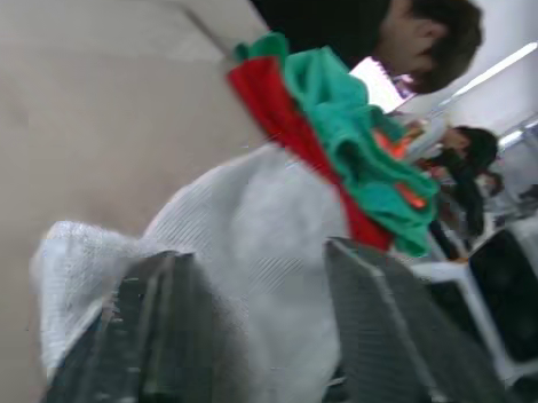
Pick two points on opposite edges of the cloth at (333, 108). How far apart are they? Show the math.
True span ≈ 23.9 cm
Edge pixels: (273, 34), (427, 225)
Span in pixels = √((427 − 273)² + (225 − 34)²) = 245 px
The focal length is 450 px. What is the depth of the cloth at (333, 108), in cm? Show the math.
Depth = focal length × true span ÷ span in pixels = 450 × 23.9 ÷ 245 = 43.9 cm
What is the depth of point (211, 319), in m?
0.098
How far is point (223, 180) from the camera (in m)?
0.134
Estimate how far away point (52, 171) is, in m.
0.137
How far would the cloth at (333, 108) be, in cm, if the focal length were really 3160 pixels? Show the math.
Depth = focal length × true span ÷ span in pixels = 3160 × 23.9 ÷ 245 = 308.3 cm
